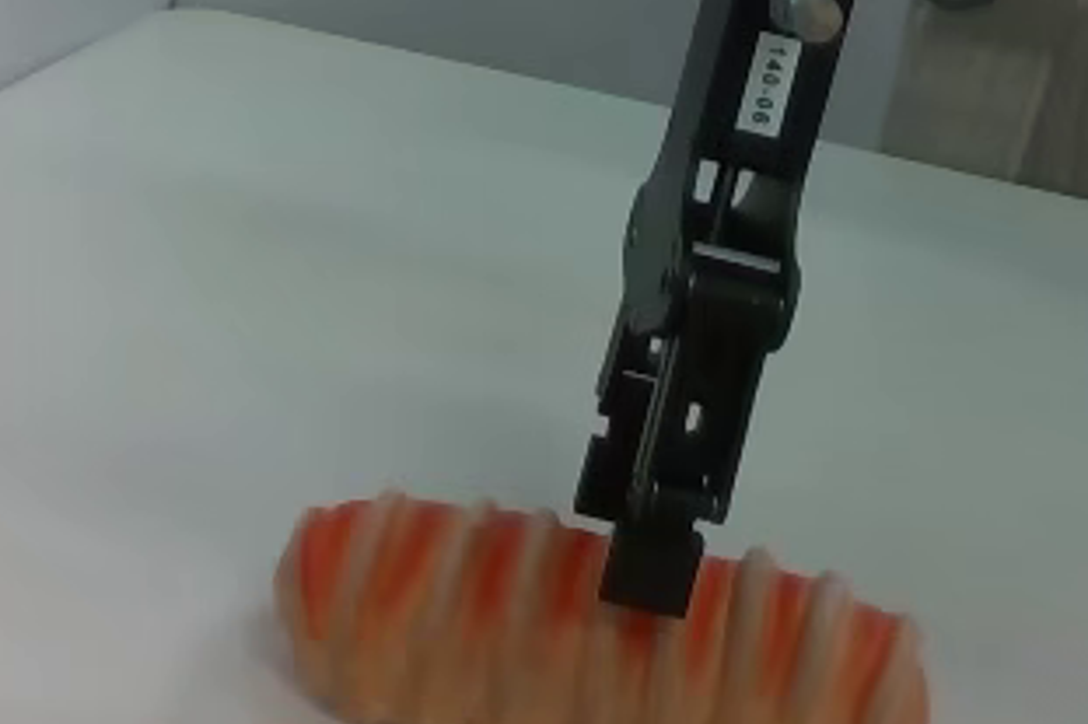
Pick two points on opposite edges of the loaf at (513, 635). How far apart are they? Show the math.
True size ≈ 13.7 cm
Edge pixels: (277, 591), (924, 713)
Size in pixels = √((924 − 277)² + (713 − 591)²) = 658 px
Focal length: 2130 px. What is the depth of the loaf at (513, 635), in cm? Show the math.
Distance from the camera = focal length × true size / size in pixels = 2130 × 13.7 / 658 = 44.3 cm
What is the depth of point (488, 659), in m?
0.434
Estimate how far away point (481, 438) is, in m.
0.574
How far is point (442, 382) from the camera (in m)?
0.602
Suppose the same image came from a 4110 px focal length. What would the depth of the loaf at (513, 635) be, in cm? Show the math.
Distance from the camera = focal length × true size / size in pixels = 4110 × 13.7 / 658 = 85.6 cm
